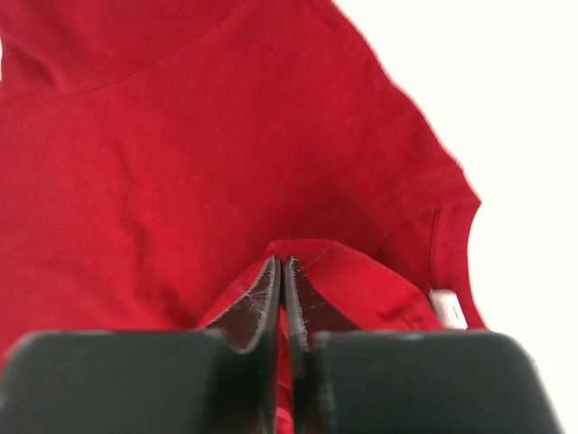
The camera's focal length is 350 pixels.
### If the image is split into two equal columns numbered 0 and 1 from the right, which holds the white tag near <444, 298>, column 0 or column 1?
Column 0

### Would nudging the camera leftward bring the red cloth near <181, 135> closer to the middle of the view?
Yes

